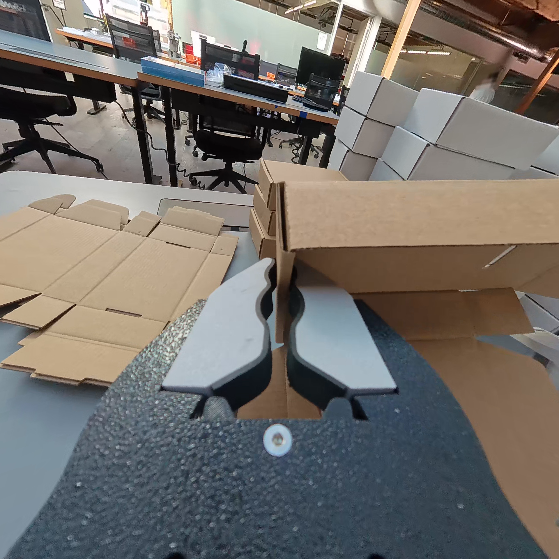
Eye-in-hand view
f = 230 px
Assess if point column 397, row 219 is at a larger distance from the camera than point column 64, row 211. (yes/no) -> No
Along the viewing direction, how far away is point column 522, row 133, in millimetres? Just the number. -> 306
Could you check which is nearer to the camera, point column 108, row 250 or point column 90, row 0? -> point column 108, row 250
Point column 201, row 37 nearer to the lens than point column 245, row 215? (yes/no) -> No
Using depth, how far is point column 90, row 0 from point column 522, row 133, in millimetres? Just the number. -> 7569
